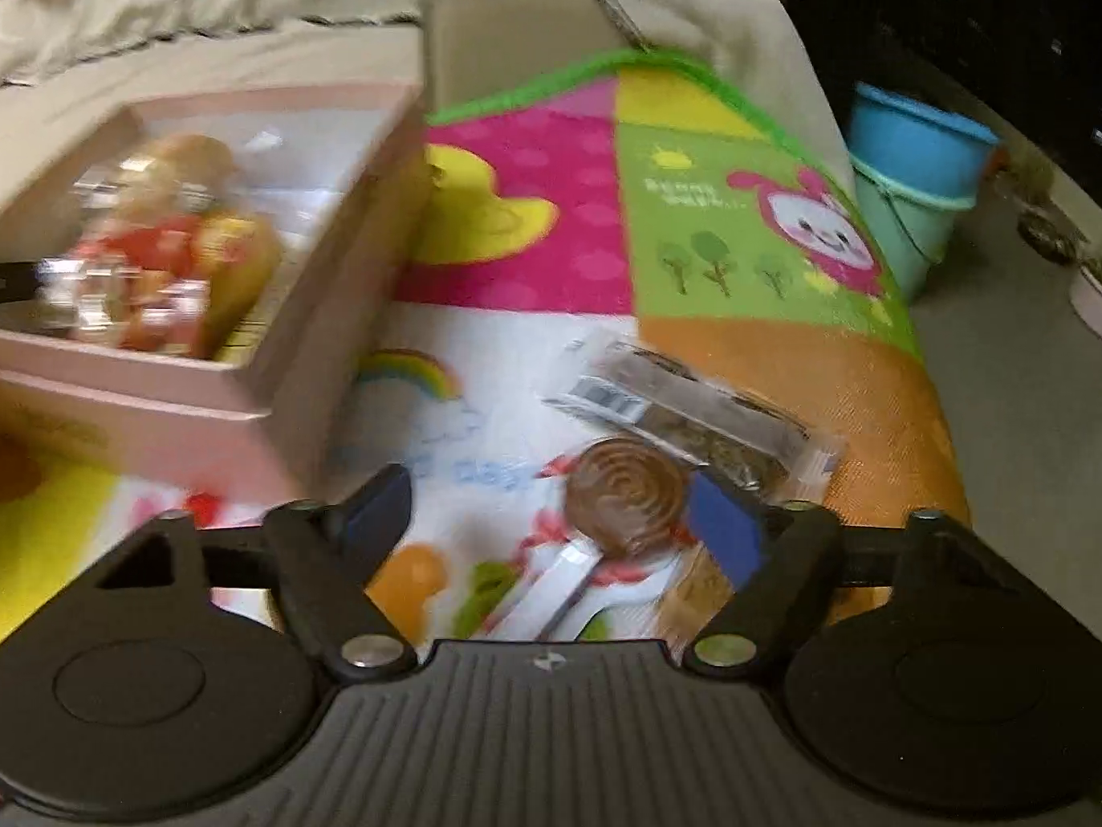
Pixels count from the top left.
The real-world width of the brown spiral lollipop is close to 3.6 centimetres.
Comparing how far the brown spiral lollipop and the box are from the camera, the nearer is the box.
